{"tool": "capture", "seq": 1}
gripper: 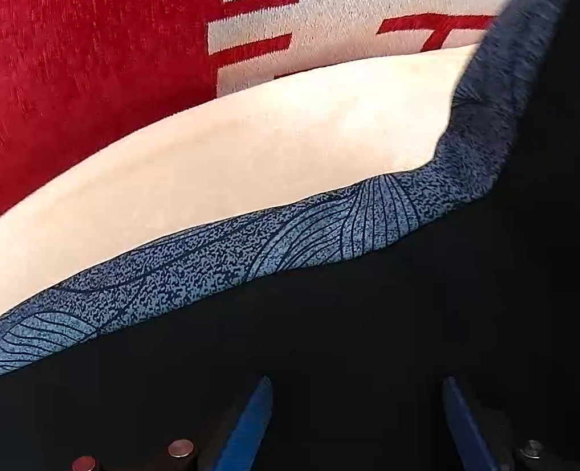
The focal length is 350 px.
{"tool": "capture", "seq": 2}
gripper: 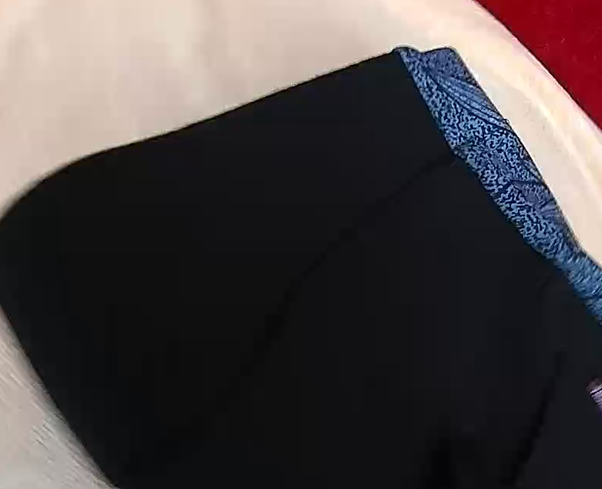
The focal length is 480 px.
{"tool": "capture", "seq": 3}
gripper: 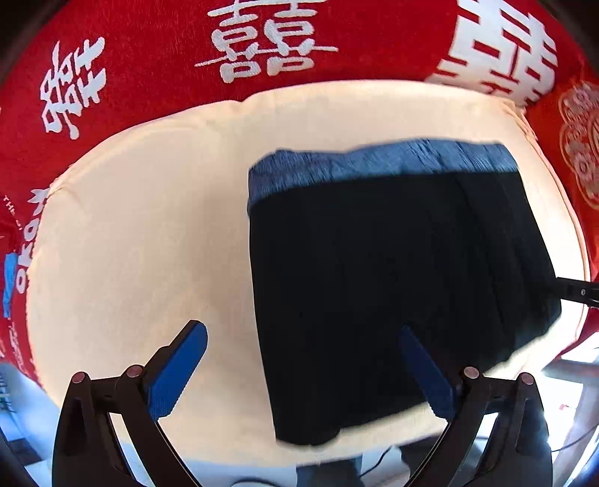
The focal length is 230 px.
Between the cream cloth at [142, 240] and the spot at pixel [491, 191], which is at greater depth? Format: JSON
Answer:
{"value": "cream cloth at [142, 240]"}
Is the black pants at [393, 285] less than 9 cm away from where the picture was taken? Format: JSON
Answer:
{"value": false}
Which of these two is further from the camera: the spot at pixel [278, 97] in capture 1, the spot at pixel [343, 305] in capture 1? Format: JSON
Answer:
{"value": "spot at pixel [278, 97] in capture 1"}
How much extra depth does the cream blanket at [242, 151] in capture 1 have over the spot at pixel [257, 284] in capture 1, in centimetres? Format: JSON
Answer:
{"value_cm": 5.3}
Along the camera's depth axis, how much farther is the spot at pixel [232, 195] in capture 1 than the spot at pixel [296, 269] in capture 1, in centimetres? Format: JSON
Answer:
{"value_cm": 3.5}
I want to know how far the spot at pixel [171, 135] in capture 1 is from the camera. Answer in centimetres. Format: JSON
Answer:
{"value_cm": 20.7}
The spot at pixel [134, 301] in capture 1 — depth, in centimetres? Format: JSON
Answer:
{"value_cm": 13.3}
